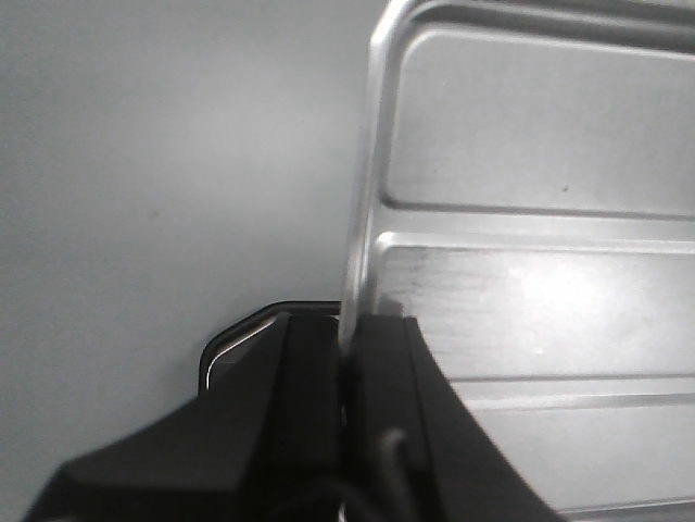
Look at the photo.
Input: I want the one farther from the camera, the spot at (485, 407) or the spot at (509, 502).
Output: spot at (485, 407)
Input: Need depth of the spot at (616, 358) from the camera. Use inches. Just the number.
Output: 6.4
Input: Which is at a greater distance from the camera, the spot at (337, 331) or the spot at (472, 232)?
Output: spot at (472, 232)
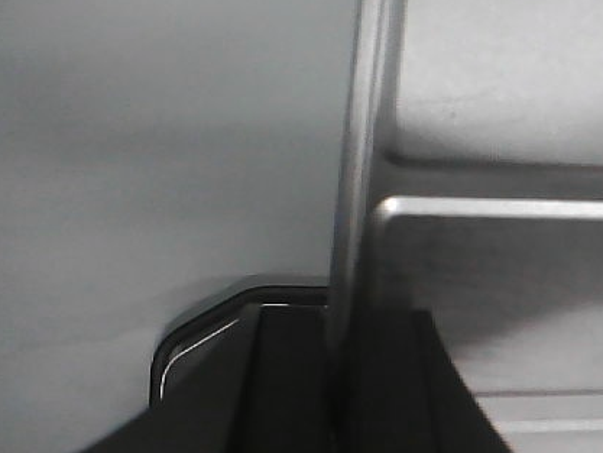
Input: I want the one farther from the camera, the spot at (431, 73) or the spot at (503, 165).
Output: spot at (503, 165)
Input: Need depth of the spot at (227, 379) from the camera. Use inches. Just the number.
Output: 3.6
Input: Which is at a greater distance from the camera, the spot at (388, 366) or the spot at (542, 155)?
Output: spot at (542, 155)
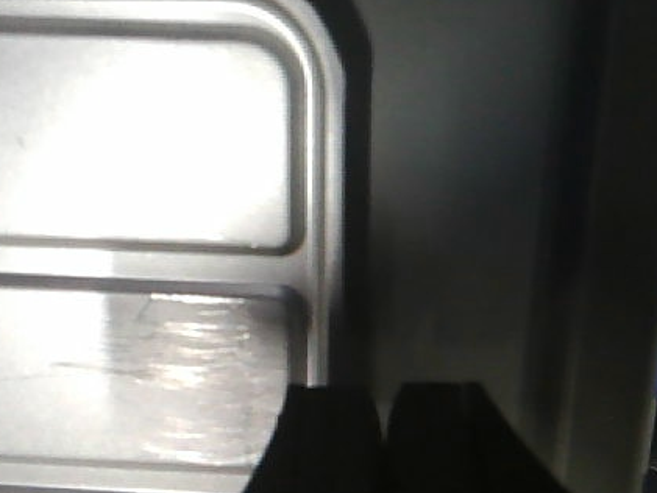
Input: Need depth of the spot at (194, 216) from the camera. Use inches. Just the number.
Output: 4.9
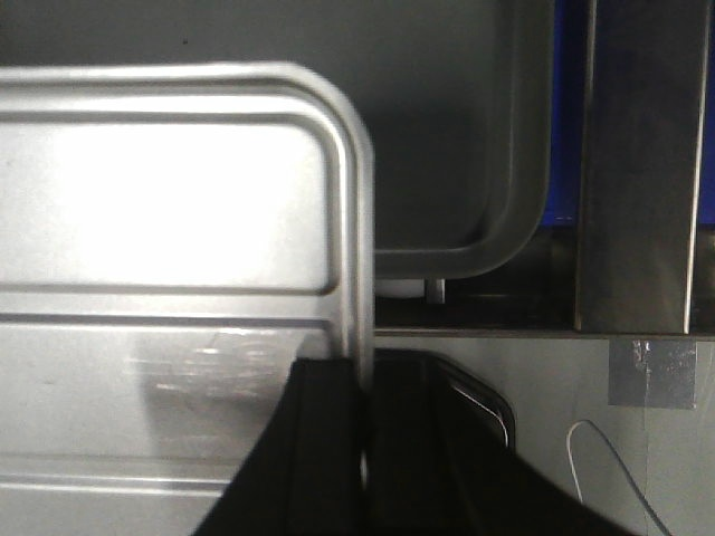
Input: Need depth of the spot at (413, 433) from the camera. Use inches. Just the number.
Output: 3.4
